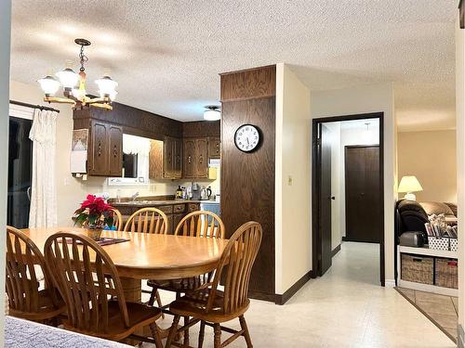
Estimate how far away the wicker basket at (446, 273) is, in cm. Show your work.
Edges: (446, 258), (446, 287)
Real size ~ 32.0 cm
Size in the image = 287 - 258 = 29 px
Focal length ~ 350 px
Distance = focal length * real size / size in the image = 350 * 32.0 / 29 = 386.2 cm
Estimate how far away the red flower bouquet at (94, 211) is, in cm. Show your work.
Edges: (74, 212), (114, 212)
Real size ~ 29.3 cm
Size in the image = 114 - 74 = 40 px
Distance = focal length * real size / size in the image = 350 * 29.3 / 40 = 256.4 cm
